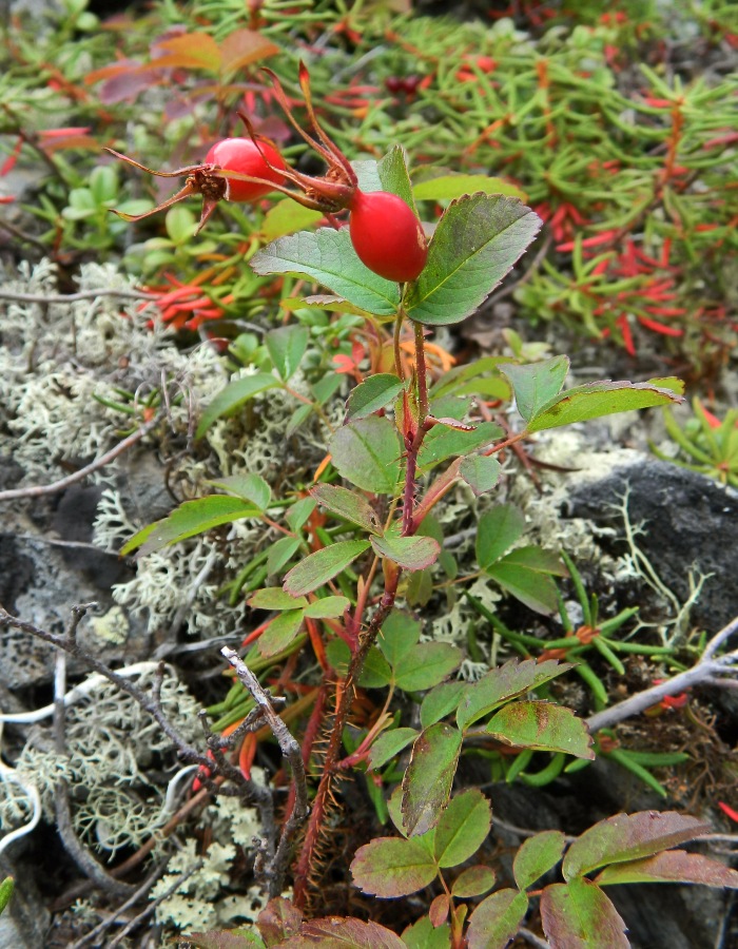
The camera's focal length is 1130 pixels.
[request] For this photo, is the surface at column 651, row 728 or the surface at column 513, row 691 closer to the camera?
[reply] The surface at column 513, row 691.
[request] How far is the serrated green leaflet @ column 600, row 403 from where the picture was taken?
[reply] 0.225 m.
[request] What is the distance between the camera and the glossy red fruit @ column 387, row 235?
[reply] 0.196 m.
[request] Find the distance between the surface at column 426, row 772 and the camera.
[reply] 0.231 m.
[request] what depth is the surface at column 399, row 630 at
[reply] 0.268 m.
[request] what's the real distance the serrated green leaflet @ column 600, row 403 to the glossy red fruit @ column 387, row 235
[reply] 0.058 m.
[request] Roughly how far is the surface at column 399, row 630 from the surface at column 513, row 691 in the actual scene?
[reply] 0.041 m.
